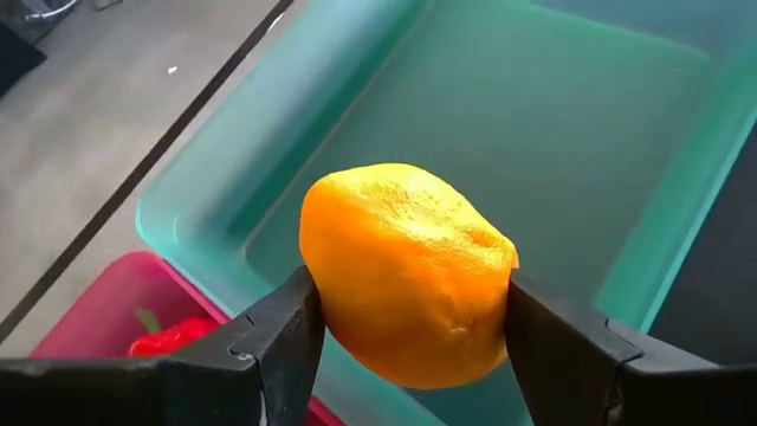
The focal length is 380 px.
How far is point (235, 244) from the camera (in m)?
0.209
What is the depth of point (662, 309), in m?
0.155
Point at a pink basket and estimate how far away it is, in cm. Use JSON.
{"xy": [96, 326], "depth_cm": 14.5}
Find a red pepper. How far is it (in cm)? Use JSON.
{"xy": [172, 337], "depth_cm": 13.6}
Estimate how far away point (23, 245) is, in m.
1.416
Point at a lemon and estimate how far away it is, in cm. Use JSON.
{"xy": [405, 271], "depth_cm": 8.4}
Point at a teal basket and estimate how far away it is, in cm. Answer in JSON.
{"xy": [568, 142], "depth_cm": 19.0}
